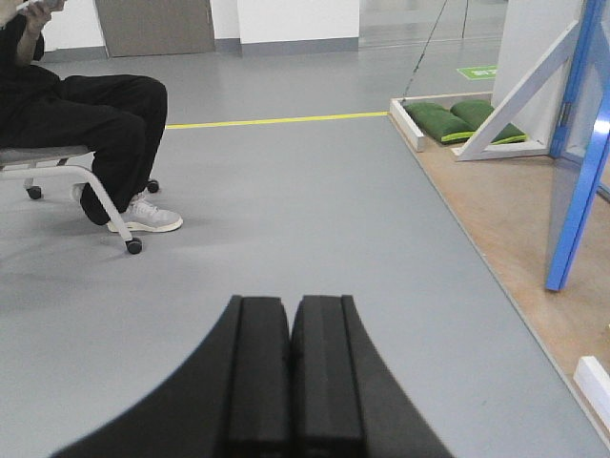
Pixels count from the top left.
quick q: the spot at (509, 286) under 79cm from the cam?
nope

